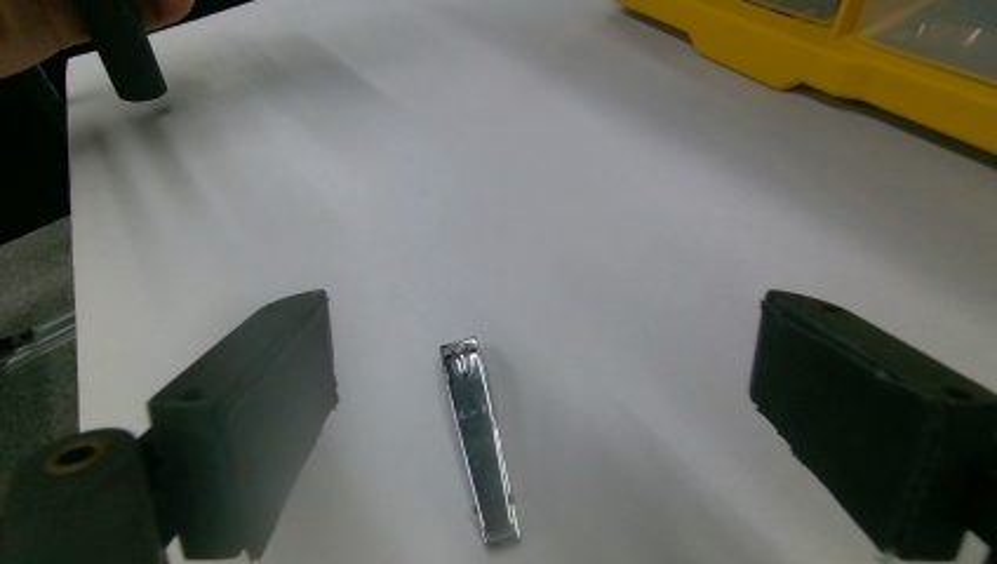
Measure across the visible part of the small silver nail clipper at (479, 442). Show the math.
Real size ≈ 1.0 cm
Opposite edges: (462, 446), (499, 438)
Apparent size = √((499 - 462)² + (446 - 438)²) = 38 px
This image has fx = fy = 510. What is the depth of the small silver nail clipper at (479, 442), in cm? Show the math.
Depth = focal length · real size / apparent size = 510 · 1.0 / 38 = 13.4 cm
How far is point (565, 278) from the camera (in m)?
0.176
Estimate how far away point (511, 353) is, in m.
0.160
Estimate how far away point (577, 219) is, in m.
0.193
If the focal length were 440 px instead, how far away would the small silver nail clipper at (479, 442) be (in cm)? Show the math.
Depth = focal length · real size / apparent size = 440 · 1.0 / 38 = 11.6 cm
